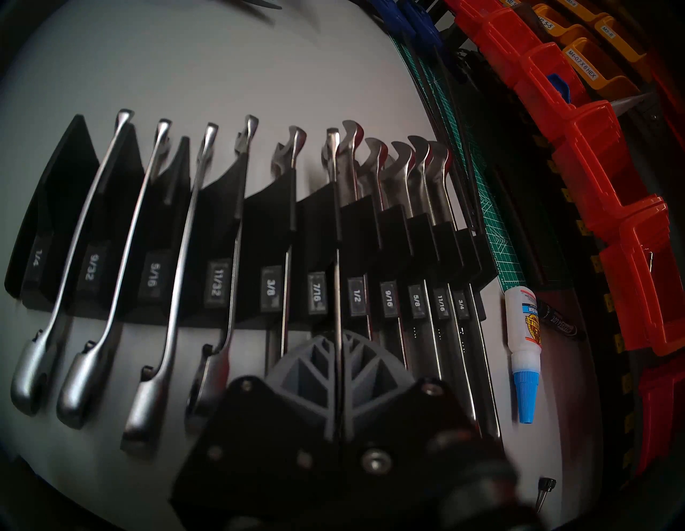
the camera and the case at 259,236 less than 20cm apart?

yes

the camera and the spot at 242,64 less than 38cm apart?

yes

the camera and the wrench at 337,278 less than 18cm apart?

yes

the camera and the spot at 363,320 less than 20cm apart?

yes

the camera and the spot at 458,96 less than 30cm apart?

no

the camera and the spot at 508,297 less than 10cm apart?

no

